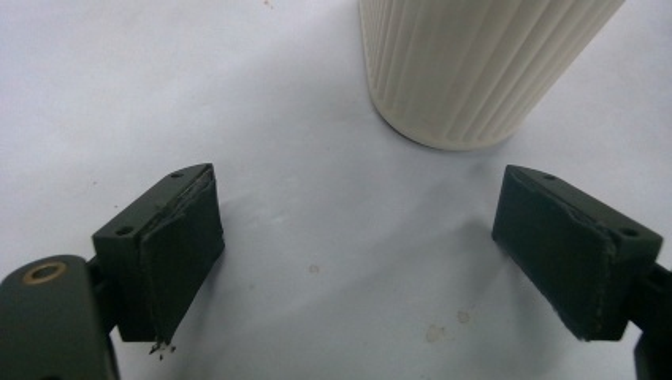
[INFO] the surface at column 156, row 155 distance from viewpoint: 0.116 metres
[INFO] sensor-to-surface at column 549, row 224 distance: 0.074 metres
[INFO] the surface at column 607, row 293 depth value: 0.062 metres
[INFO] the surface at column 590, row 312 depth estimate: 0.065 metres
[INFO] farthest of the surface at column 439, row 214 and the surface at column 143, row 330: The surface at column 439, row 214
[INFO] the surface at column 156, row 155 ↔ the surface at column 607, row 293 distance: 0.126 metres
